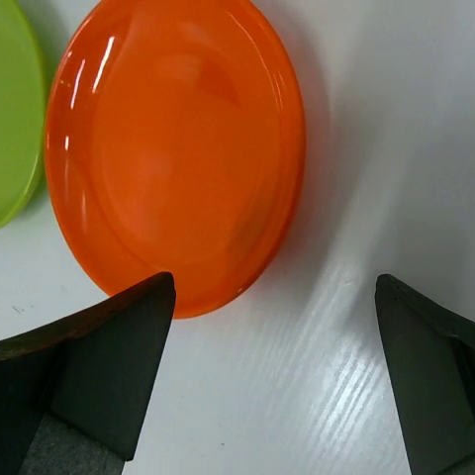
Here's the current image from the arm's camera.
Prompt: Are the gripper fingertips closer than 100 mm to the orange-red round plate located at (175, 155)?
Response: yes

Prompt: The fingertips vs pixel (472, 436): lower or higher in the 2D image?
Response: higher

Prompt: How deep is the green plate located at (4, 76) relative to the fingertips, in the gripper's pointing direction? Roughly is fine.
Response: approximately 141 mm

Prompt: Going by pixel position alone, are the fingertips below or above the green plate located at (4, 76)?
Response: below

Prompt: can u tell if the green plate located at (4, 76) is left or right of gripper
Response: left

